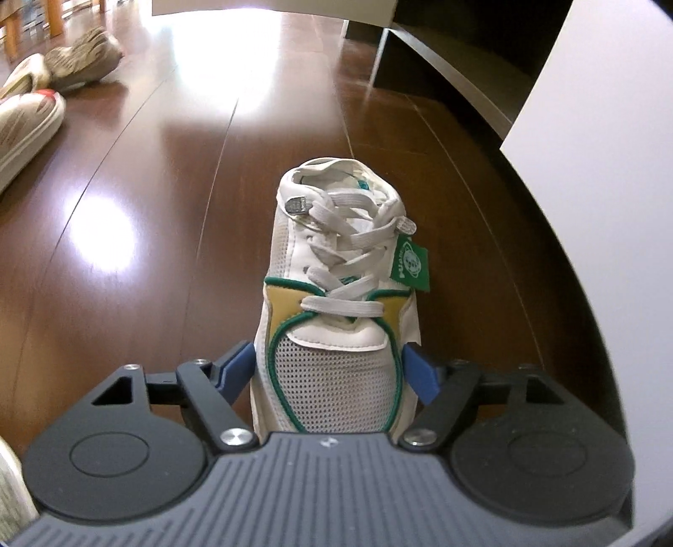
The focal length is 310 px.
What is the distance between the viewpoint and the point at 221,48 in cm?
48.0

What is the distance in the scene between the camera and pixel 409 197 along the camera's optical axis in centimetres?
30.6

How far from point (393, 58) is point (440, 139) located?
18.0 centimetres

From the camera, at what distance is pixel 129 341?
176 mm

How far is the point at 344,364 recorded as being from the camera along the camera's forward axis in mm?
122

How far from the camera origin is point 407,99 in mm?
452

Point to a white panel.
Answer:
(589, 126)

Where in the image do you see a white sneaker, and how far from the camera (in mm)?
(336,294), 129 mm

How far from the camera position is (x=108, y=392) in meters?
0.07

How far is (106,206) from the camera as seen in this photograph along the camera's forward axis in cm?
22.8

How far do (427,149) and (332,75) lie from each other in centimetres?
23.2

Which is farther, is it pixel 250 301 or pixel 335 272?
pixel 250 301

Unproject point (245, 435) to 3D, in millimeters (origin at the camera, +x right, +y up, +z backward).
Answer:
(-20, -34, -60)

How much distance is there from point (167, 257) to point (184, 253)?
0.01 meters

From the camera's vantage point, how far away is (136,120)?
0.31 m

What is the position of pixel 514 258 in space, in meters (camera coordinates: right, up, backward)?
(0.184, 0.024, -0.293)

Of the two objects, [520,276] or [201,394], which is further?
[520,276]

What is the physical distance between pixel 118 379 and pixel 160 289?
14.4cm

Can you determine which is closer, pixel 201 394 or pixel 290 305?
pixel 201 394
